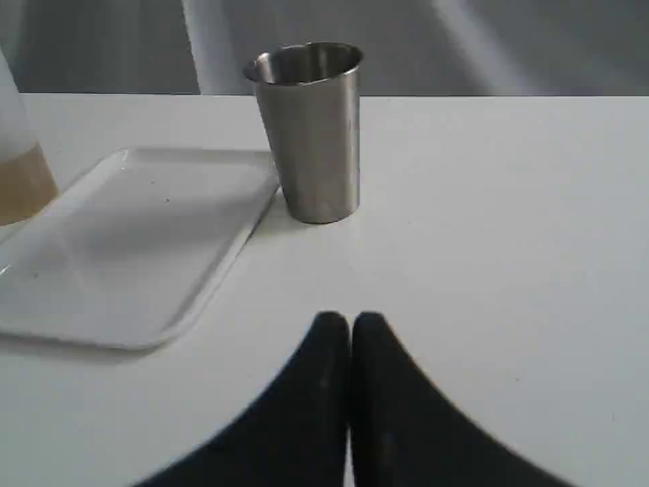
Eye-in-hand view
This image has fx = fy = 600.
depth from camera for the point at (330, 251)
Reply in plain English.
The depth is 45.7 centimeters.
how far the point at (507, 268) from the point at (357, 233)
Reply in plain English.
They're about 11.7 centimeters apart.
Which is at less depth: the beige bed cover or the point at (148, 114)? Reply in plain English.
I'd need a view that shows the beige bed cover, and this one doesn't.
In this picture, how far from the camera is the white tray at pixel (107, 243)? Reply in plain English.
Around 49.1 centimeters.
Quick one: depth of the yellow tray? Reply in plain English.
No yellow tray in view, so I can't say.
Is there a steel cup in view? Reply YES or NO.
YES
